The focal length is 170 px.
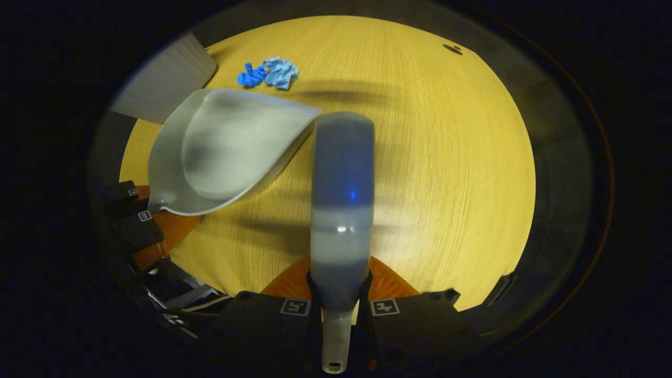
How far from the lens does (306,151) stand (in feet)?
0.526

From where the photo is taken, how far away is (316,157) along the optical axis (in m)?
0.086

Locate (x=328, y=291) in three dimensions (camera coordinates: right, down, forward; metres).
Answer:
(-0.005, 0.068, 0.087)

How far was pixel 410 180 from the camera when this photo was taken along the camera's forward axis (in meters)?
0.155

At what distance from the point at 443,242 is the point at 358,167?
147 millimetres

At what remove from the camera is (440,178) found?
15.3 cm

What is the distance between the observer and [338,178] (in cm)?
8.2

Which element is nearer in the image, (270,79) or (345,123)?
(345,123)

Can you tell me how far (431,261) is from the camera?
0.150 metres

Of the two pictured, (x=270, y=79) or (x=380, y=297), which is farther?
(x=270, y=79)

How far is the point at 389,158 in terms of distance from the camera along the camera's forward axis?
6.17 inches

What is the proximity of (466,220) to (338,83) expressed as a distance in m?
0.236

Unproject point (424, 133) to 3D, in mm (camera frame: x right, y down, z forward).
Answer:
(96, -75, 156)

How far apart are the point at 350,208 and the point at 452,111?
20.7cm

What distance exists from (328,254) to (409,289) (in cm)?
5.7

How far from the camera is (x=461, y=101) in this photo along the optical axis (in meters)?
0.155

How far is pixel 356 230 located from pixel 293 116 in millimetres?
148

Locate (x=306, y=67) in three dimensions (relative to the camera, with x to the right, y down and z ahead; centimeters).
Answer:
(-4.0, -18.9, 16.0)

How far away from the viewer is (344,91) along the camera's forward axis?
0.160m

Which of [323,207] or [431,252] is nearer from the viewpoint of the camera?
[323,207]

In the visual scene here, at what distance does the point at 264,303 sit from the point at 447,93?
0.308 meters
